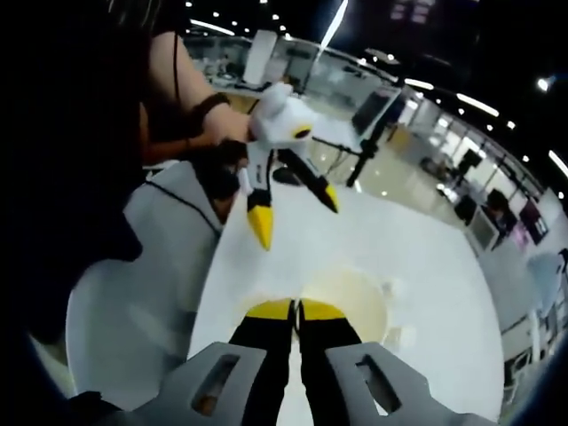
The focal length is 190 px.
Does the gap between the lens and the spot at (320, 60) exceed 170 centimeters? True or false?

true

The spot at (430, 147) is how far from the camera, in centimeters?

385.0 centimeters

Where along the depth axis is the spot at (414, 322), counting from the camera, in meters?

0.335 meters

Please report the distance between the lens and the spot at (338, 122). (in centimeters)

72.8 centimeters

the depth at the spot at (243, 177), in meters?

0.219 meters

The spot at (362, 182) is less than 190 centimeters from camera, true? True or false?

false

